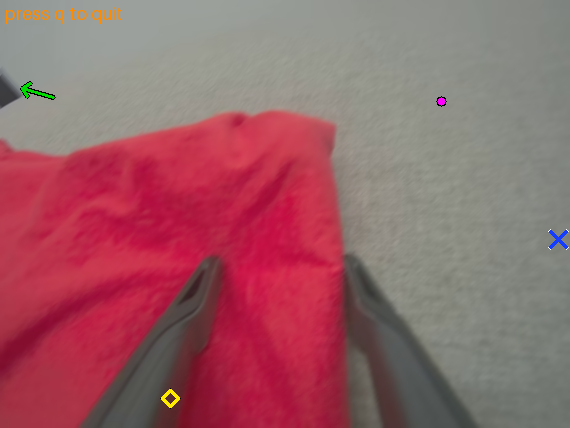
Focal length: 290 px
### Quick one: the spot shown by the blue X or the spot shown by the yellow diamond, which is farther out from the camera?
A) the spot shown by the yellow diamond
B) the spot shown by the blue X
B)

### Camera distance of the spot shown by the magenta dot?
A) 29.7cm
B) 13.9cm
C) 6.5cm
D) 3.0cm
B)

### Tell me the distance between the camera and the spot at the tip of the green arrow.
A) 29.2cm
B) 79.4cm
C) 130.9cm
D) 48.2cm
B)

